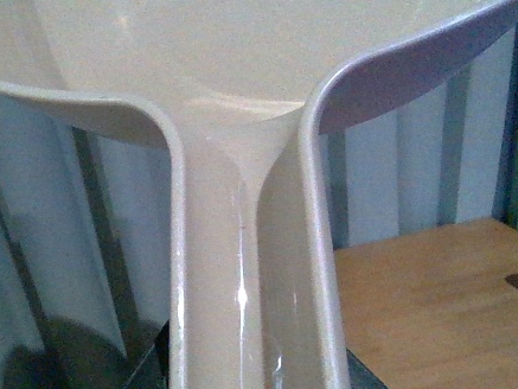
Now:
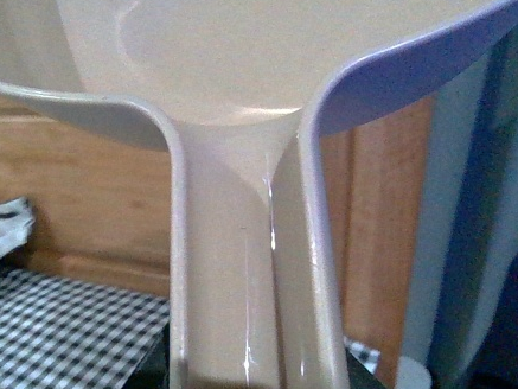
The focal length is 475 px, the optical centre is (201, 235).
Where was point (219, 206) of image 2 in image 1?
moved
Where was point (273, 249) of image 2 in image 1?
moved
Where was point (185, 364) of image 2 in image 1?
moved
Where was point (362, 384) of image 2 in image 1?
on the gripper
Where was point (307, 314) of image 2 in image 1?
on the gripper
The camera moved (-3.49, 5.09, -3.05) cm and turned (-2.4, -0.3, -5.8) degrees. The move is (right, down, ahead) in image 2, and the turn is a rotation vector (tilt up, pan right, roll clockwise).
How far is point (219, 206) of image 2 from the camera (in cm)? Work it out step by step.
Match in image 1: it moved, so can't triangulate
Depth by eye ≈ 10.2 cm
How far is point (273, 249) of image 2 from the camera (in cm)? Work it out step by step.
Match in image 1: it moved, so can't triangulate
Depth by eye ≈ 10.0 cm
